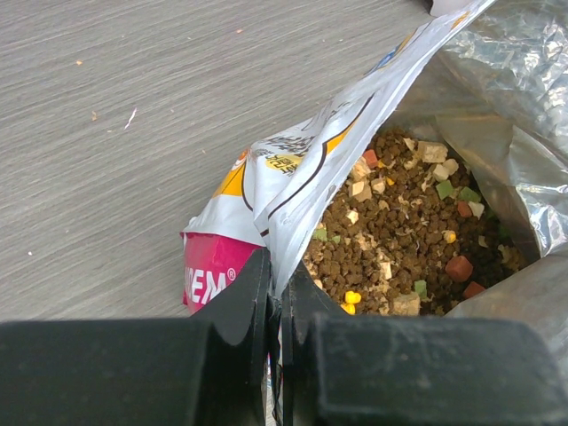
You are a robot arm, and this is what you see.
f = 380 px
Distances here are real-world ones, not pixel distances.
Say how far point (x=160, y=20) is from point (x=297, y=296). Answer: about 0.422 metres
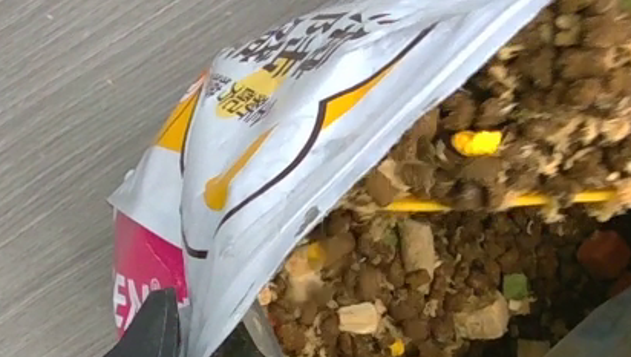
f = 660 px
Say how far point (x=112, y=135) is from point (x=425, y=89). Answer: about 0.306 metres
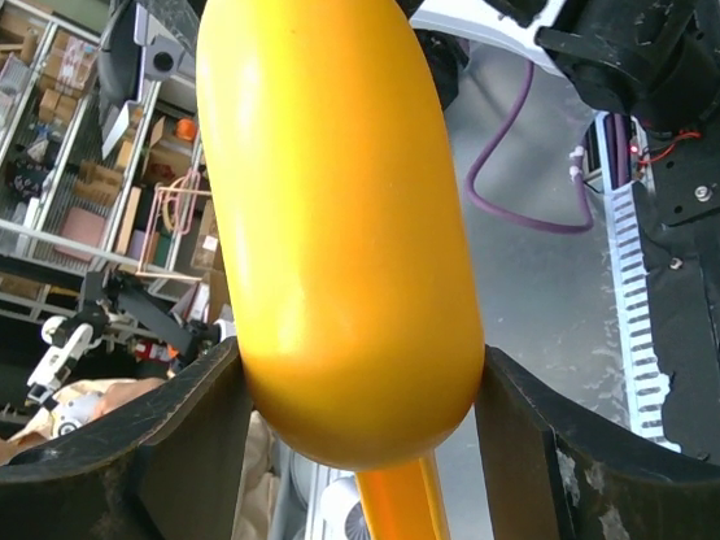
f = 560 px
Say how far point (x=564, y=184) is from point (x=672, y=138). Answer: about 0.112 metres
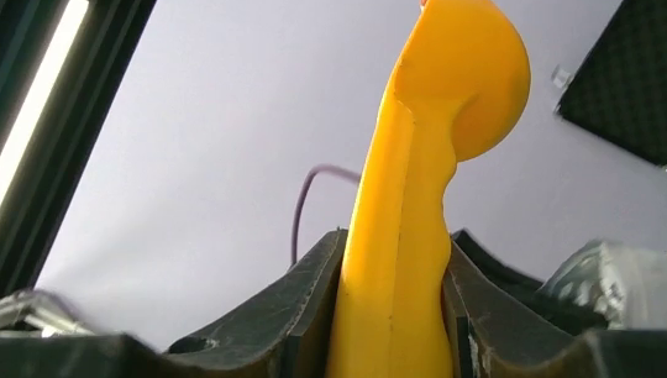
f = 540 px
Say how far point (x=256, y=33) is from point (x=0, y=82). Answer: about 1.546 metres
